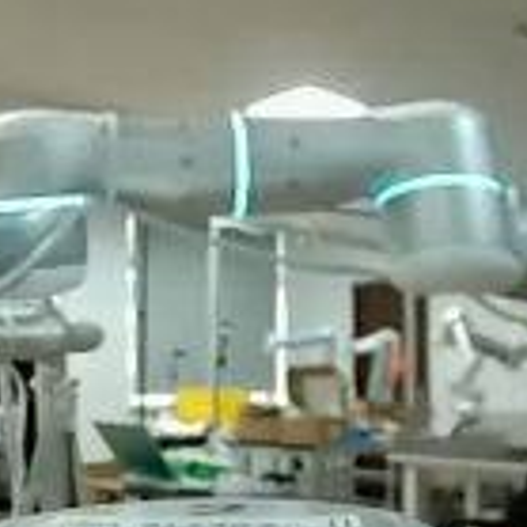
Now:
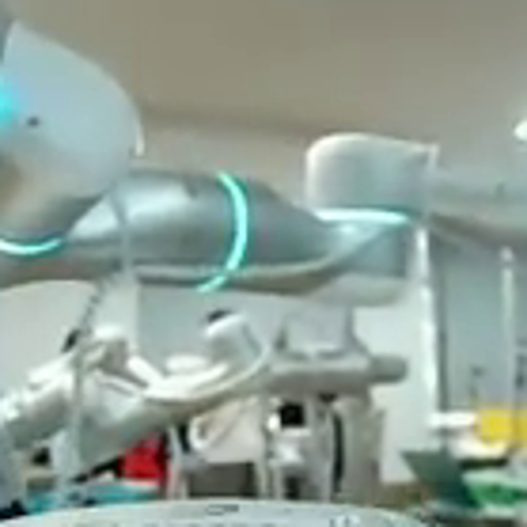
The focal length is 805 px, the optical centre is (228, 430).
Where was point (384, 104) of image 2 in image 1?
[105, 81]
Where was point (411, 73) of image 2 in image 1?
[134, 52]
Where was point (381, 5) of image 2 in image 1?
out of view
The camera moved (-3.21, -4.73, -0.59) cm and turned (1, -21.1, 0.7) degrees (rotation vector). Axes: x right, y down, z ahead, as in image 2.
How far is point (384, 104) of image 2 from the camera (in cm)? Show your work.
In image 1: (105, 81)
Lens distortion: too large to triangulate
Depth by eye ≈ 385.8 cm
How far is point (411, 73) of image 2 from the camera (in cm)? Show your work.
In image 1: (134, 52)
Lens distortion: too large to triangulate
Depth by eye ≈ 346.1 cm
